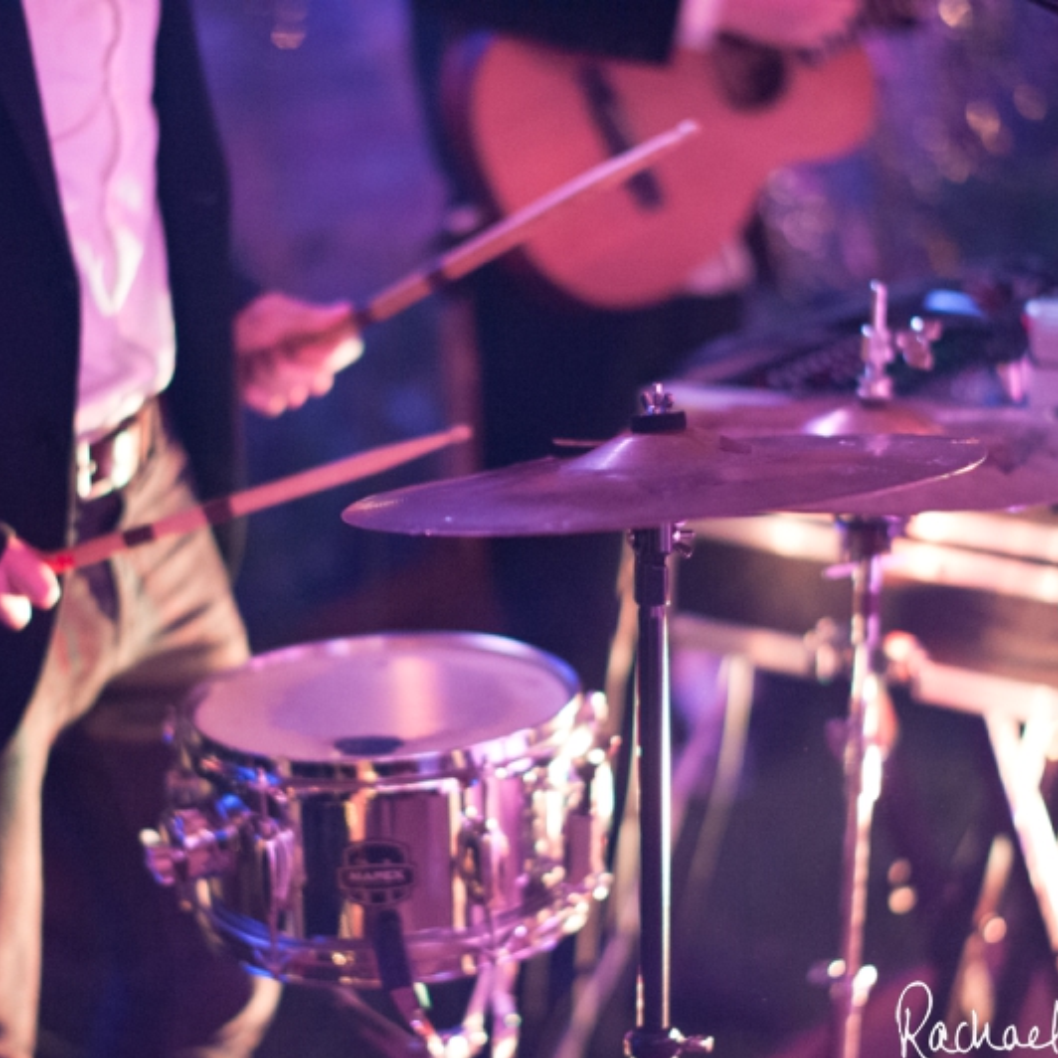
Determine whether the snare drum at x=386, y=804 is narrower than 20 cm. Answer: No.
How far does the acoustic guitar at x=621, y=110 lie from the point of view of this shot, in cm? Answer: 205 cm.
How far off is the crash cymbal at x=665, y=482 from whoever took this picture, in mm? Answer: 1153 mm.
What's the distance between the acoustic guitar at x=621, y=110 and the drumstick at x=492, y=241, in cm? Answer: 63 cm.
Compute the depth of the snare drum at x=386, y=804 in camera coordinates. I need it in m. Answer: 1.29 m.
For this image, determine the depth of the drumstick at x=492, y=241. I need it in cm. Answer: 147 cm.
